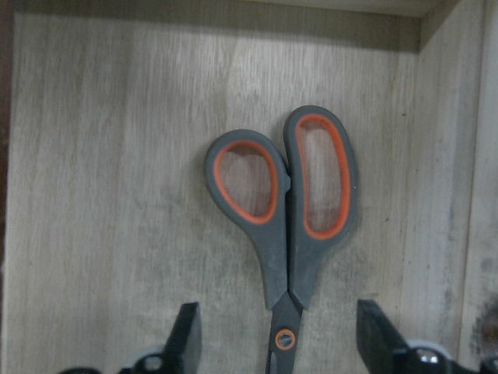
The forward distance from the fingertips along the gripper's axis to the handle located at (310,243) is 26 mm.
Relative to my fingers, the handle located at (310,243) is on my right.
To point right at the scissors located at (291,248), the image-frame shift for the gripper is up.
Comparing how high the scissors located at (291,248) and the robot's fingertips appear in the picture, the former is higher.
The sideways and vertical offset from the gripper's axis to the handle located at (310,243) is 18 mm right and 27 mm up.
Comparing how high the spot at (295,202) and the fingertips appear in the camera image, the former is higher.
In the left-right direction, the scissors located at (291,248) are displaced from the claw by 9 mm right.
